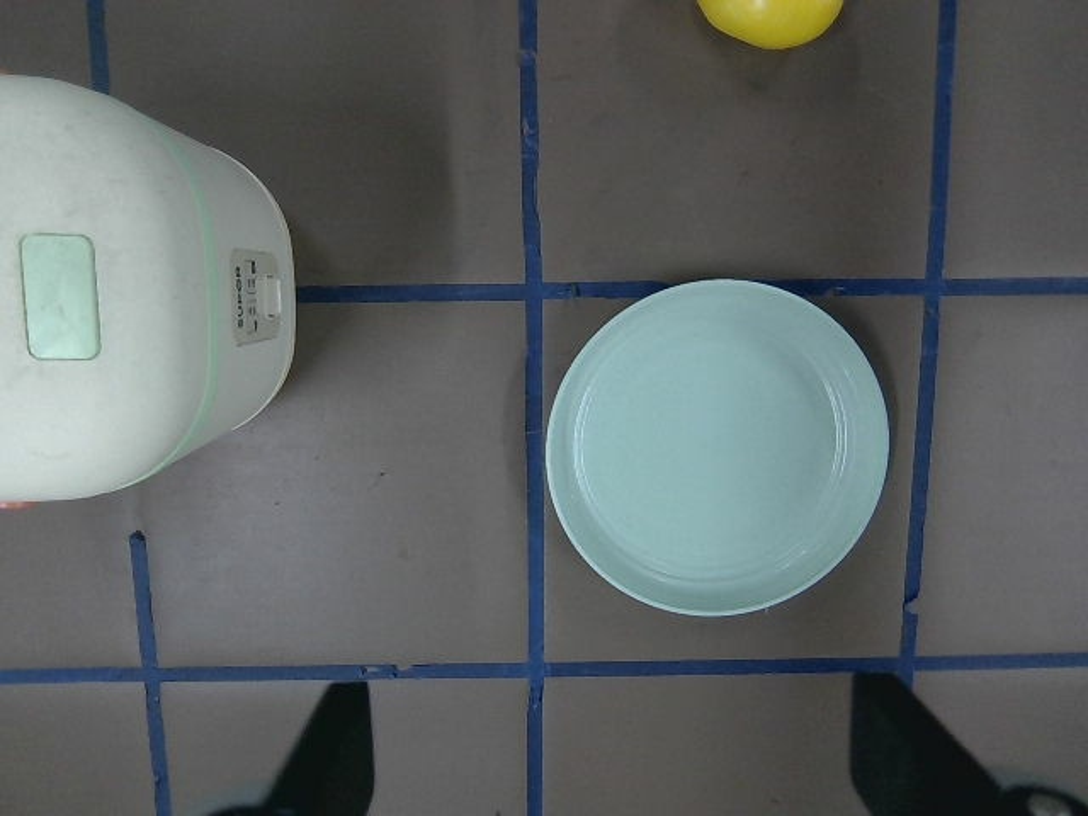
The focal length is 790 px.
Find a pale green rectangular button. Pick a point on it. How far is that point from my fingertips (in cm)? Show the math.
Where the fingertips would meet: at (607, 698), depth: about 16.0 cm
Pale green rectangular button: at (58, 262), depth: about 28.3 cm
Ahead = object depth - fingertip depth = 28.3 - 16.0 = 12.3 cm
Right of the fingertips: about -19.0 cm
Down from the fingertips: about -11.1 cm
Distance = sqrt(ahead^2 + right^2 + down^2) = sqrt(12.3^2 + (-19.0)^2 + (-11.1)^2) = 25.2 cm
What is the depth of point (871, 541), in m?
0.498
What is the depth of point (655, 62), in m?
0.452
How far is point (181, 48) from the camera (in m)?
0.448
